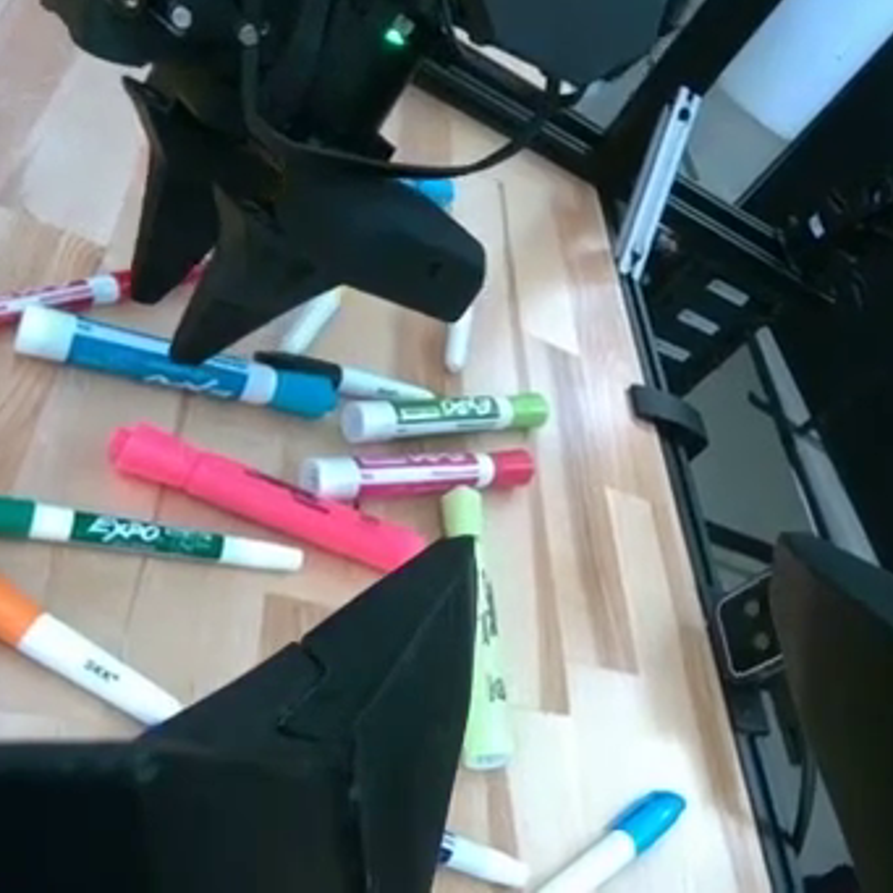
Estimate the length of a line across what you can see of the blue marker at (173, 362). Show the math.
True size ≈ 12.0 cm
Edge pixels: (18, 327), (337, 400)
Apparent size = √((337 − 18)² + (400 − 327)²) = 327 px
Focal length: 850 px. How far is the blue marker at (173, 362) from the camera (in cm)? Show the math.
Depth = focal length × true size ÷ apparent size = 850 × 12.0 ÷ 327 = 31.2 cm
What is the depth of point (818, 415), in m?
2.653
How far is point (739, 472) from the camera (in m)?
2.346
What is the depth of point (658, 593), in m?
0.440
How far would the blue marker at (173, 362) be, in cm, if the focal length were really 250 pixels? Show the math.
Depth = focal length × true size ÷ apparent size = 250 × 12.0 ÷ 327 = 9.2 cm
